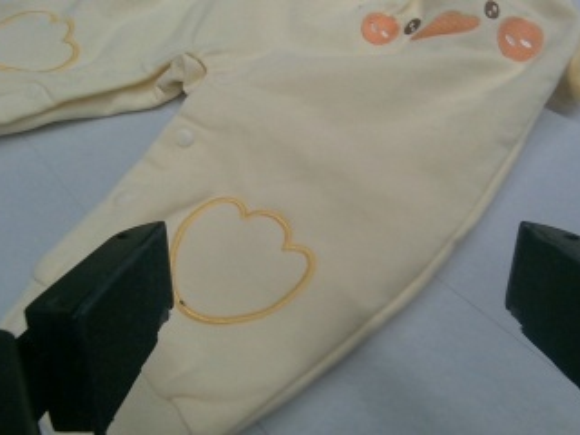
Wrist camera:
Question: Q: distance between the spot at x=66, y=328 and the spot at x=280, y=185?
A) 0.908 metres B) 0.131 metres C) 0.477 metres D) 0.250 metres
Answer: B

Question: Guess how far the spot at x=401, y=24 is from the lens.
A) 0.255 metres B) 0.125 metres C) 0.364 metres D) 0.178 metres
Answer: A

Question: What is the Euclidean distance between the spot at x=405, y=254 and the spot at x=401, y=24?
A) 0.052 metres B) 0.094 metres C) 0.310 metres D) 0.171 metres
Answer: D

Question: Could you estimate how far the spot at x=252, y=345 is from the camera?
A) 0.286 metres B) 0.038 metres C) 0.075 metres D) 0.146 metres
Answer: D

